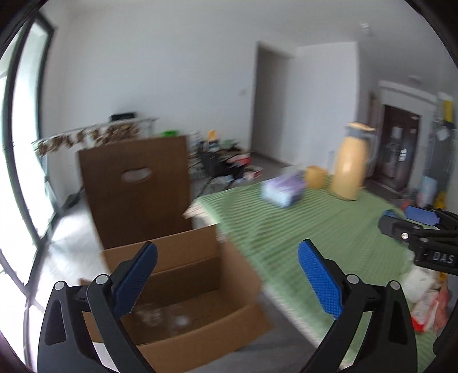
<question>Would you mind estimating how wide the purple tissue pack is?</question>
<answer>Approximately 9.3 centimeters.</answer>
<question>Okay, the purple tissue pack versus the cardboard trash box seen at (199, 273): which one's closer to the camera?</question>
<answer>Closer: the cardboard trash box</answer>
